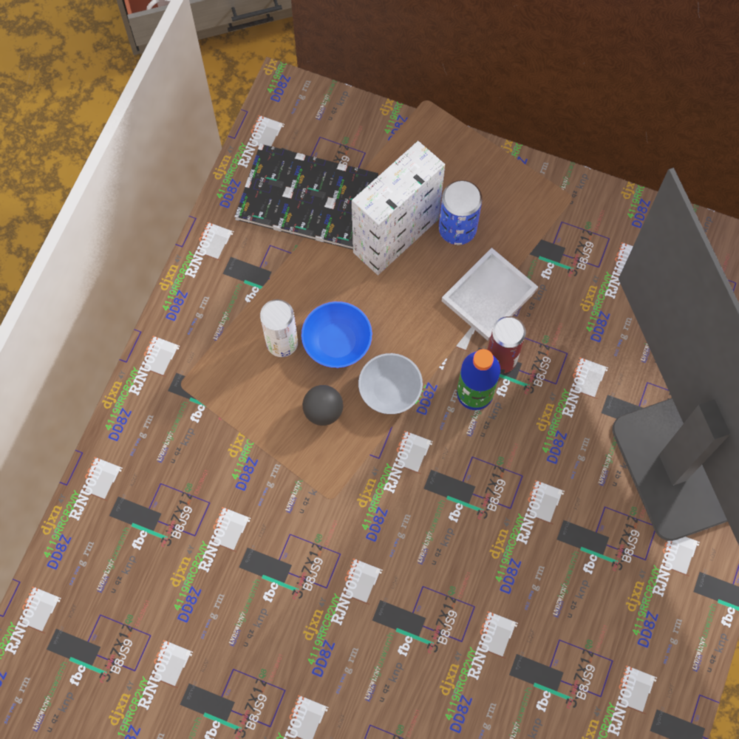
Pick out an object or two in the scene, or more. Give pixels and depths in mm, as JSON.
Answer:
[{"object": "tray", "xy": [489, 293], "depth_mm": 2202}, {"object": "box", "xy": [397, 208], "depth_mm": 2036}]

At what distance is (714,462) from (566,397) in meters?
0.294

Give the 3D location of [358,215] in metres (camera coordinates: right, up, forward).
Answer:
(-0.017, 0.247, 2.066)

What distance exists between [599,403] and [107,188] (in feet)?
3.035

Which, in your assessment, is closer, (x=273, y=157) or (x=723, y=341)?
(x=723, y=341)

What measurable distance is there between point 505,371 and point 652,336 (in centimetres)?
25.5

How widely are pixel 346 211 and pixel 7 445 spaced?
0.713 meters

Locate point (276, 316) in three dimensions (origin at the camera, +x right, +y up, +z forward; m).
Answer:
(-0.148, 0.084, 2.047)

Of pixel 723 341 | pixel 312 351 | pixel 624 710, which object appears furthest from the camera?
pixel 312 351

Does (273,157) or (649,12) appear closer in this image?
(649,12)

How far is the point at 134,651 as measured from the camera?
79.06 inches

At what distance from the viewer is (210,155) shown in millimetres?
2752

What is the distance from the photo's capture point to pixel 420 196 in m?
2.083

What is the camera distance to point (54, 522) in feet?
6.808

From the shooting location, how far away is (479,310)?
86.27 inches

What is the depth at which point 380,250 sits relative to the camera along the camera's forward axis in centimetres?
212.7

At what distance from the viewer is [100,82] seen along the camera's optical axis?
3353 mm

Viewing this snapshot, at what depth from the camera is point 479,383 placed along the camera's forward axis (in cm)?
201.8
